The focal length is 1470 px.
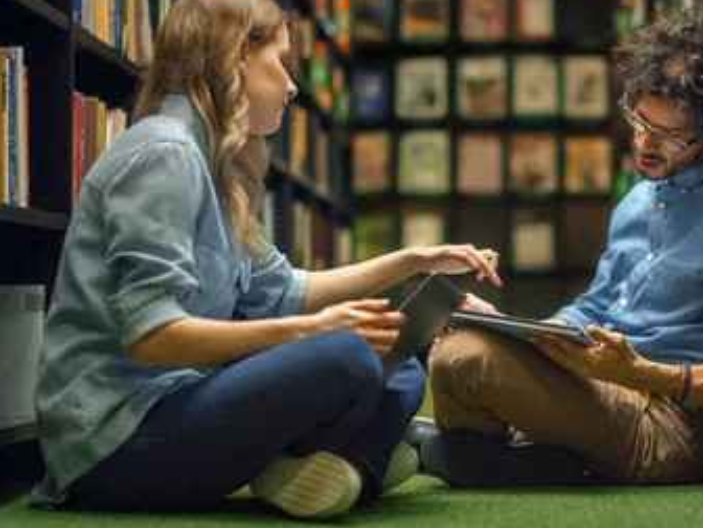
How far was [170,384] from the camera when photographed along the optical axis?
217 cm

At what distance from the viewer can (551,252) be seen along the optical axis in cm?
770

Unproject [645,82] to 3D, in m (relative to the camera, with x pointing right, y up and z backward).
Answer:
(0.53, 0.33, -2.64)

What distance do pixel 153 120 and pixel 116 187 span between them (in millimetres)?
138

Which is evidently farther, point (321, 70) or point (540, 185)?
point (540, 185)

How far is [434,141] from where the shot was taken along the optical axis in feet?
25.6

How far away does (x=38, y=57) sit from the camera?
271 cm

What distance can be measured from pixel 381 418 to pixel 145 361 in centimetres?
43

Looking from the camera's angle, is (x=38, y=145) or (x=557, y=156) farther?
(x=557, y=156)

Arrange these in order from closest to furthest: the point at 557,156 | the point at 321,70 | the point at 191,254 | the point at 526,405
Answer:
1. the point at 191,254
2. the point at 526,405
3. the point at 321,70
4. the point at 557,156

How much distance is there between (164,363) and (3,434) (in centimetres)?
45

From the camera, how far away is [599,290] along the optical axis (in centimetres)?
287

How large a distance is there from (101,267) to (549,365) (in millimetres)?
793

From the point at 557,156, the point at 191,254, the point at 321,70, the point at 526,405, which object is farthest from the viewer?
the point at 557,156

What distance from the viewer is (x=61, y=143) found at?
270 centimetres

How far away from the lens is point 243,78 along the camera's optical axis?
2.30 metres

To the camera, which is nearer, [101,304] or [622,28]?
[101,304]

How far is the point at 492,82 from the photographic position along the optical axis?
7779mm

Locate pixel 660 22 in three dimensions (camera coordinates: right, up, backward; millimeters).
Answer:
(577, 452, -2723)

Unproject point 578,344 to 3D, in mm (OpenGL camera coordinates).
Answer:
(373, -133, -2400)

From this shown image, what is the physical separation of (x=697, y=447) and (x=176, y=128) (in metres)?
1.10

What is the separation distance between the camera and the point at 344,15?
7395 mm

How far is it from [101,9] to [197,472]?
1259mm
